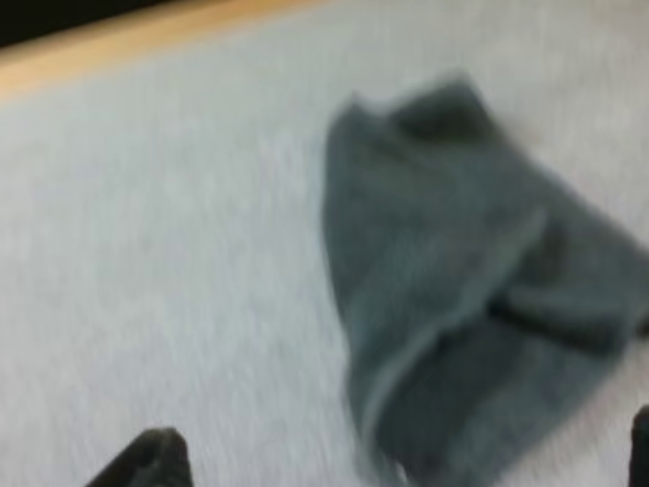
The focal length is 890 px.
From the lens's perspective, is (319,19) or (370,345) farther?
(319,19)

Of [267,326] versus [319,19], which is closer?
[267,326]

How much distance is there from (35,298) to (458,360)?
0.708 feet

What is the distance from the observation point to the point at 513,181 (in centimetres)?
53.2

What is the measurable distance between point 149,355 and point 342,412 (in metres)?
0.099

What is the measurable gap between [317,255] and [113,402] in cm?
13.3

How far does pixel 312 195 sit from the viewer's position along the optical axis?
524 mm

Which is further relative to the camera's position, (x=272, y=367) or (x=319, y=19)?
(x=319, y=19)

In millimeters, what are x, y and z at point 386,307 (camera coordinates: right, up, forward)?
(33, -33, 466)

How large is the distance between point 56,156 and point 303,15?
21.6 cm

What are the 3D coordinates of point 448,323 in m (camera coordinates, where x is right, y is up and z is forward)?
(0.064, -0.041, 0.458)

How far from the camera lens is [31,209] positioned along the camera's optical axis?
510 millimetres

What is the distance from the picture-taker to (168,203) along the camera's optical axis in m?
0.516

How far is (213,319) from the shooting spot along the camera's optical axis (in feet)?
1.507

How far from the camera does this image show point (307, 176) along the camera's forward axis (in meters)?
0.535

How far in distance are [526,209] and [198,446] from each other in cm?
23.3

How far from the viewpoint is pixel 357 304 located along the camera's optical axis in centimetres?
46.7

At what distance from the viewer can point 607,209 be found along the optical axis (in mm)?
527

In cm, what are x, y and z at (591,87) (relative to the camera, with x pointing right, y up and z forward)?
(18.4, 10.8, 61.0)

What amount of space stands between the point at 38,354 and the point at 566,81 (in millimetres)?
387

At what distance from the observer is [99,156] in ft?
1.779
